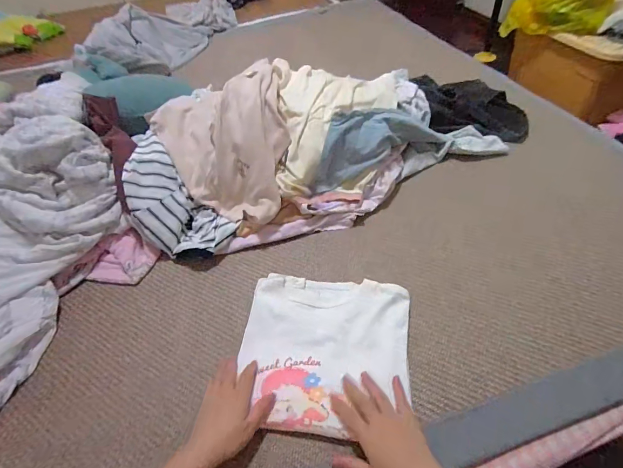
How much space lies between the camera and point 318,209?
74.0cm

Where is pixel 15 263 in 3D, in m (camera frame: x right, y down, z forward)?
(-0.567, 0.056, 0.687)

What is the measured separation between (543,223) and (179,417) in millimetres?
741

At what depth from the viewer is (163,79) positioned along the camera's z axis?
124.2cm

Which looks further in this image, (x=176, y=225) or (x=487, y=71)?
(x=487, y=71)

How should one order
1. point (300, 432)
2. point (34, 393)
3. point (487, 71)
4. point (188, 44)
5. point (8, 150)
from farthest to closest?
point (188, 44)
point (487, 71)
point (8, 150)
point (34, 393)
point (300, 432)

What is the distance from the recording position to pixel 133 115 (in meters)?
1.077

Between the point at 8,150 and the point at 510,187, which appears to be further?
the point at 510,187

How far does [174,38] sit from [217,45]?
7.82 inches

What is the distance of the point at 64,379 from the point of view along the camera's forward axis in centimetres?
57.8

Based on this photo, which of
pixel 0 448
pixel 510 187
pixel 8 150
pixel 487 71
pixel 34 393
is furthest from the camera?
pixel 487 71

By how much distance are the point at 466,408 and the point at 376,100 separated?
0.611 meters

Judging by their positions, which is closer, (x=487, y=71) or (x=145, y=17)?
(x=487, y=71)

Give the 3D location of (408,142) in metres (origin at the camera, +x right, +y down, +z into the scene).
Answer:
(0.222, -0.209, 0.822)

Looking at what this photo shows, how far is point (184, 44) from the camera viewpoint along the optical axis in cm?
154.9

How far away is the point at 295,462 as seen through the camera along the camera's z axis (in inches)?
18.10

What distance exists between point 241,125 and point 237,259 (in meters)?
0.267

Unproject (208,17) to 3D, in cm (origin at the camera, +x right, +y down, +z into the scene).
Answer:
(-46.2, -96.8, 160.0)

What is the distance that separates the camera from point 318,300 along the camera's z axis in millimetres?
612

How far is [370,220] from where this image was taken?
739 mm

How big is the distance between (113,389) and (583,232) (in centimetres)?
86.8

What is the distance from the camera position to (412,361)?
1.740 feet

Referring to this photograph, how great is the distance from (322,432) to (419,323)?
8.73 inches
